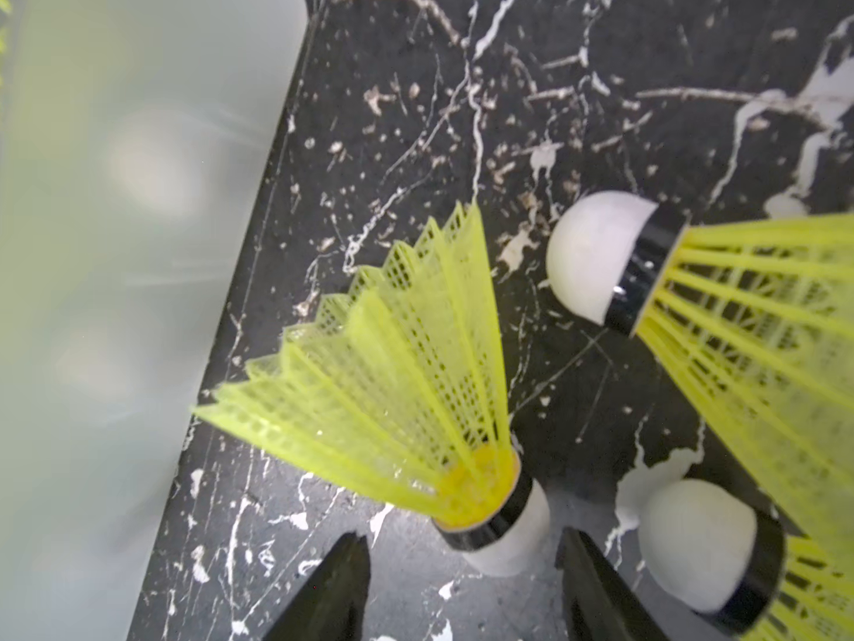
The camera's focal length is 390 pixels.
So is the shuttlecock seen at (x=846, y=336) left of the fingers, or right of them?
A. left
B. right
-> B. right
